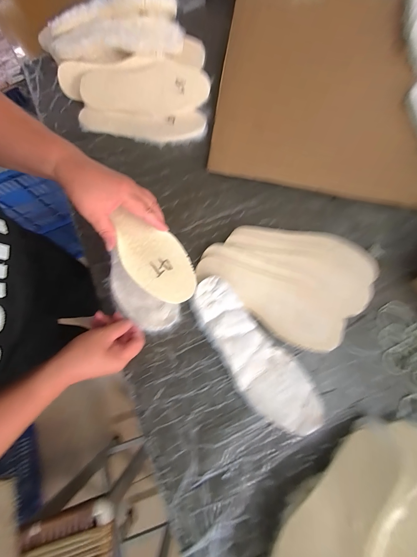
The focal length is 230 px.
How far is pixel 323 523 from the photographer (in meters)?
0.28

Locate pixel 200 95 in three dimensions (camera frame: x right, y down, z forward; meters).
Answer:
(-0.016, -0.382, 0.486)

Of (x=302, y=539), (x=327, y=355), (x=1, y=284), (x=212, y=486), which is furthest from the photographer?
(x=327, y=355)

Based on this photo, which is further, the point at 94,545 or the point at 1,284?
the point at 94,545

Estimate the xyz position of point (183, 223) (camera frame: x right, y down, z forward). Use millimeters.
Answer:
(-49, -107, 449)

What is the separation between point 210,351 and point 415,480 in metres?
0.32

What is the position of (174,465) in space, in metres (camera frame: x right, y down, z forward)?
(-0.048, 0.269, 0.335)

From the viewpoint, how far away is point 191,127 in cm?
48.8

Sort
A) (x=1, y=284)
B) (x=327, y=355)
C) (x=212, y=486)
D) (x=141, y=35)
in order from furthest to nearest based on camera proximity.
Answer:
(x=141, y=35) → (x=327, y=355) → (x=212, y=486) → (x=1, y=284)

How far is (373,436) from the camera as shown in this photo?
326 mm

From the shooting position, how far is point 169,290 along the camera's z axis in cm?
33.2

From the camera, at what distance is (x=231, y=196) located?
1.497 ft

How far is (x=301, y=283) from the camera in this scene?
38.7 cm

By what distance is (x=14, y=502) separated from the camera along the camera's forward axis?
1.542 ft

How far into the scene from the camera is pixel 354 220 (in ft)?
1.46

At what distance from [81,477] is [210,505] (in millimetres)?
648

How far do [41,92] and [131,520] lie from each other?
1392 mm

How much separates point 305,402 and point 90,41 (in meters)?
0.77

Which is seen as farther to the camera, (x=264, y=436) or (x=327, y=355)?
(x=327, y=355)

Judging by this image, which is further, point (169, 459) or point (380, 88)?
point (380, 88)

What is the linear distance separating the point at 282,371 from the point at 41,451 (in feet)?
3.83

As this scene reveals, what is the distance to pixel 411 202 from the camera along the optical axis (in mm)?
444

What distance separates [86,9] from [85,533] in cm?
103.0
